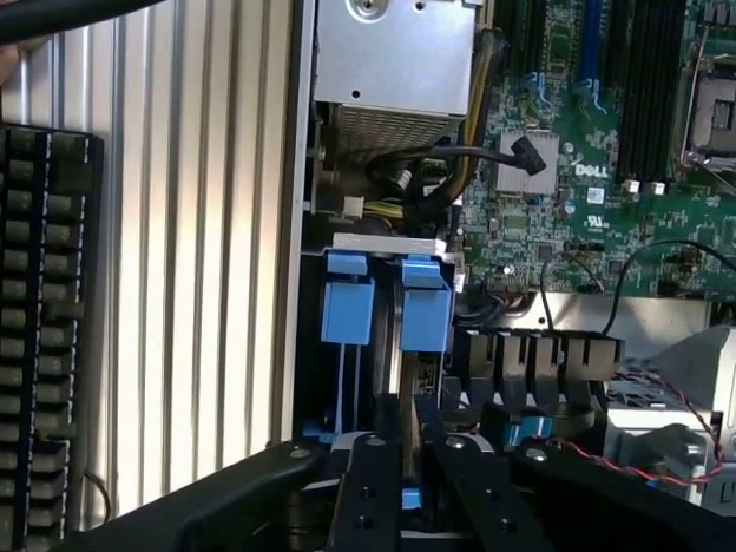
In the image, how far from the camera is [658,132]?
1.148 feet

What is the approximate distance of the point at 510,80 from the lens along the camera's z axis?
0.337m

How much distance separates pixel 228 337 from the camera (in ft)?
1.178

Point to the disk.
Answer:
[402,413]

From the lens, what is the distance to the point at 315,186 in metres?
0.211

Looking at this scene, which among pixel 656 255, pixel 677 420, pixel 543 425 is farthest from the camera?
pixel 656 255

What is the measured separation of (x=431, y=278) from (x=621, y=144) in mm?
244

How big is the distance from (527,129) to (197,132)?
0.243 metres

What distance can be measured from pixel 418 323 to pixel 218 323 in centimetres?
20.6

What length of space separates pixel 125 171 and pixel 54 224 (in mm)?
63

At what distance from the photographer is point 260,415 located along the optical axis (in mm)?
367

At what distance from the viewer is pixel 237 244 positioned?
1.156 ft

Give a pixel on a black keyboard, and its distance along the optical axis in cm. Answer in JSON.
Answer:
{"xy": [40, 323], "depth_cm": 31.1}

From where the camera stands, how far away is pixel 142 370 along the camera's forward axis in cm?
35.6

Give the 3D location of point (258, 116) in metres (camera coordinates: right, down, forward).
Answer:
(-0.081, -0.118, 0.344)

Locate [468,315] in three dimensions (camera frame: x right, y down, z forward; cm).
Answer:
(7.3, 2.9, 33.8)

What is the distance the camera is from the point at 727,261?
1.123 feet

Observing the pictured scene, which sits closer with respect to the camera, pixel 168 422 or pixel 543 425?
pixel 543 425

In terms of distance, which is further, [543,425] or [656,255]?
[656,255]
